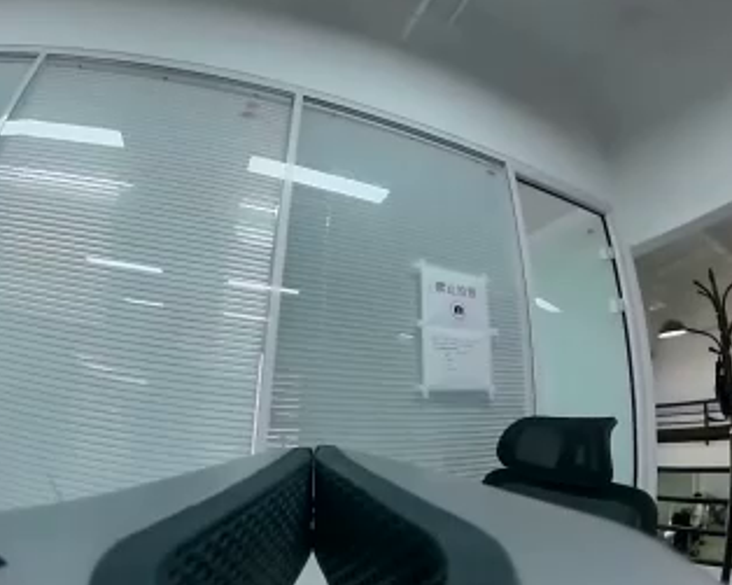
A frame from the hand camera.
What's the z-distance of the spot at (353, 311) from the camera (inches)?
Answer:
~44.8 in
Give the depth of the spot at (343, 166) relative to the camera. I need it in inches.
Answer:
~50.4 in
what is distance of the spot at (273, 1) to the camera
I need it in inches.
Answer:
~55.1 in
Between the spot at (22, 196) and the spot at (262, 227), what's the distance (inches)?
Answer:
~31.7 in
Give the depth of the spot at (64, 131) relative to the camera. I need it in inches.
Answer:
~35.1 in
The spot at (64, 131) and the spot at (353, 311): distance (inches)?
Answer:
~46.7 in
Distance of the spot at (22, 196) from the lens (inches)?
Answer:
~31.2 in
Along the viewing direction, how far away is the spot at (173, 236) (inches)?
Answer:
~38.2 in
